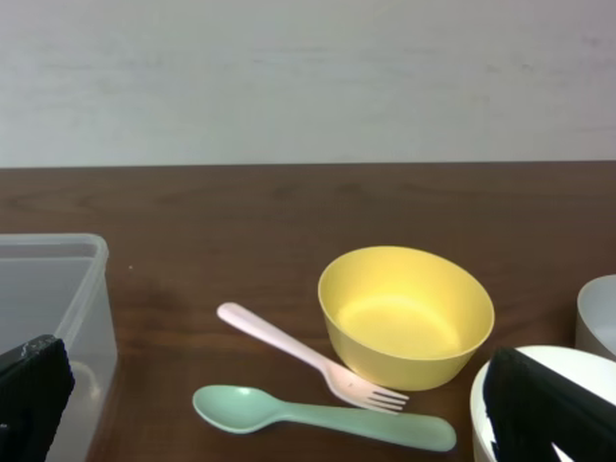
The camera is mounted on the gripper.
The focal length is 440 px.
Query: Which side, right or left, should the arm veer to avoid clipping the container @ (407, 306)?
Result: left
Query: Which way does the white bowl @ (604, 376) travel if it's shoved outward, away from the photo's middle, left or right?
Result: right
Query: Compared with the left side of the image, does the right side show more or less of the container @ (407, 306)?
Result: more
